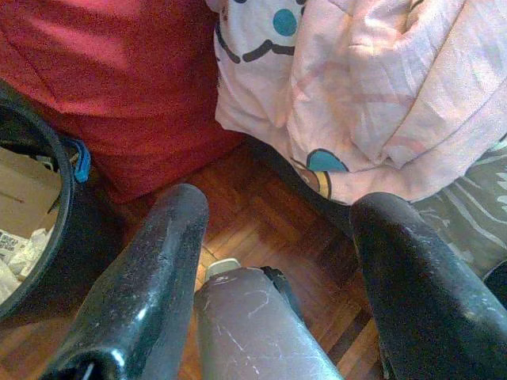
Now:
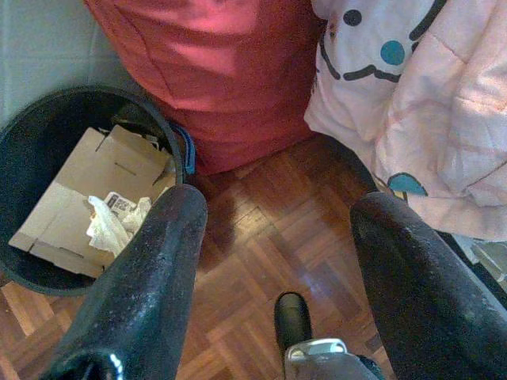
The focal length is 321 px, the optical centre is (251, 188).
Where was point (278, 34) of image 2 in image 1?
[171, 25]
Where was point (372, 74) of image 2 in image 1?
[270, 50]
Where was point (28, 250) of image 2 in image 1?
out of view
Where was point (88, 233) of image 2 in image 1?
out of view
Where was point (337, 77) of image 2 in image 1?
[238, 61]
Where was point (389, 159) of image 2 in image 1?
[303, 136]
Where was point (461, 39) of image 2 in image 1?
out of view
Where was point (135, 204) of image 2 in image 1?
[27, 240]
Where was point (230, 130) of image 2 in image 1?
[136, 140]
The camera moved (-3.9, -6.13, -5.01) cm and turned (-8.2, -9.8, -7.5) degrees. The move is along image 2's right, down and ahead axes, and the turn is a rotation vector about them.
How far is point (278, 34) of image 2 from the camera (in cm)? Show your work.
Match in image 1: (171, 25)
Lens distortion: small
Corrected for the turn = (171, 25) rotated by (8.2, 9.8, 7.5) degrees = (249, -39)
Shift in y = -39 − 34 = -73 px
Pixels from centre = -39 − 188 = -227 px
Depth = (focal length × move down − pixels from centre × move ahead) / shift = (321 × (-6.13) − (-227) × (-5.01)) / (-73) = (-1967.73 − 1137.27) / (-73) = -3105 / (-73) = 42.5 cm
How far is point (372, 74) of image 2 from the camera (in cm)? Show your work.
Match in image 1: (270, 50)
Lens distortion: small
Corrected for the turn = (270, 50) rotated by (8.2, 9.8, 7.5) degrees = (353, -6)
Shift in y = -6 − 74 = -80 px
Pixels from centre = -6 − 188 = -194 px
Depth = (focal length × move down − pixels from centre × move ahead) / shift = (321 × (-6.13) − (-194) × (-5.01)) / (-80) = (-1967.73 − 971.94) / (-80) = -2939.67 / (-80) = 36.7 cm
